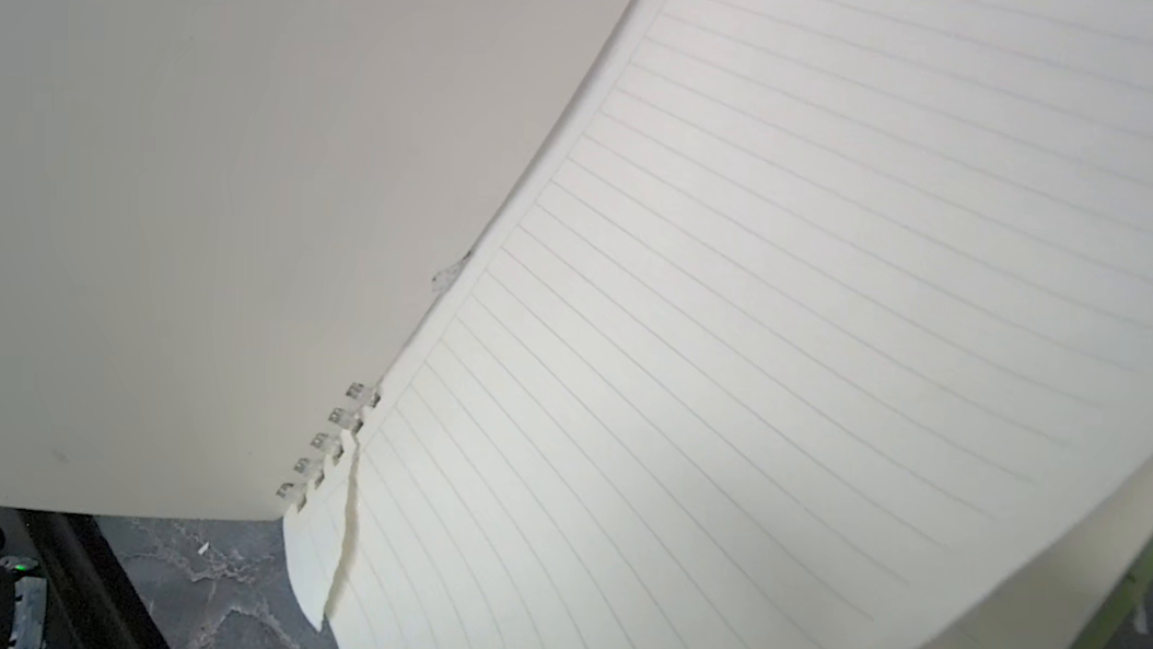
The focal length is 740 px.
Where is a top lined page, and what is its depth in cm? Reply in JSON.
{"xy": [991, 127], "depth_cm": 15.6}
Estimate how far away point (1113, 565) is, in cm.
12.3
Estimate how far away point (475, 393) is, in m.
0.212
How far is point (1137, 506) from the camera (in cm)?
12.3
